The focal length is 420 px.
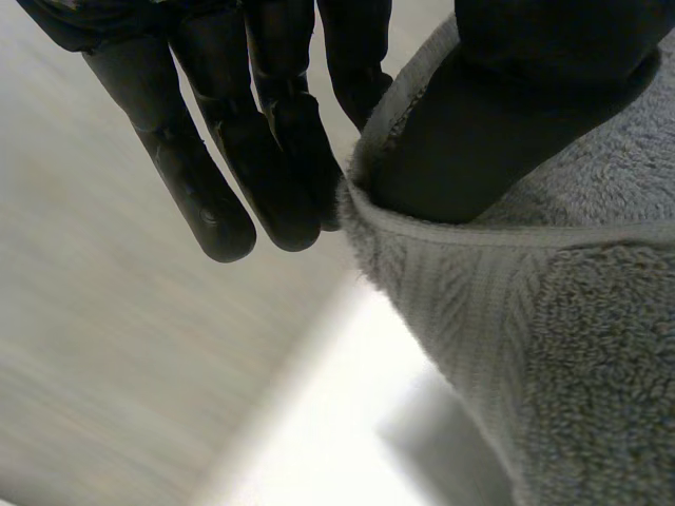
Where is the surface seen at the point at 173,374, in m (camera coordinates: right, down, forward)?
(-0.218, 0.156, 0.544)

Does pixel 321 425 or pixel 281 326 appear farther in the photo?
pixel 281 326

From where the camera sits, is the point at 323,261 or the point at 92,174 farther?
the point at 323,261

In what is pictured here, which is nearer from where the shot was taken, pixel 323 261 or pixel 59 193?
pixel 59 193

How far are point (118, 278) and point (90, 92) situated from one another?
0.760ft

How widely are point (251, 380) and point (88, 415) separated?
0.668 ft

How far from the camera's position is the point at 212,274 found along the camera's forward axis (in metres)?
0.56

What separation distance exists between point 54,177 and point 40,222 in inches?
2.23

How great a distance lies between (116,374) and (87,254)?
156mm

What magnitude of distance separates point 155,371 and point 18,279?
0.19 meters

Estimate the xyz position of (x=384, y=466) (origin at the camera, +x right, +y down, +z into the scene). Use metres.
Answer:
(0.044, 0.203, 0.398)

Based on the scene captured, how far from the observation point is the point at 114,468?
52.3 cm

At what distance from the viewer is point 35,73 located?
18.95 inches

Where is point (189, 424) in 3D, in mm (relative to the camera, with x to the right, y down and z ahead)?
(-200, 225, 552)

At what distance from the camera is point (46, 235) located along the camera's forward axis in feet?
1.61

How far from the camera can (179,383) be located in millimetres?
547

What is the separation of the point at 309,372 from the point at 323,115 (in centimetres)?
37.8

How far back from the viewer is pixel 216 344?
0.56 meters

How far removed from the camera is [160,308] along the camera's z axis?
53.7 centimetres

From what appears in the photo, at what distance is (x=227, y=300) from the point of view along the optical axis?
56.6cm

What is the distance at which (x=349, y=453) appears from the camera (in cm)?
42.5
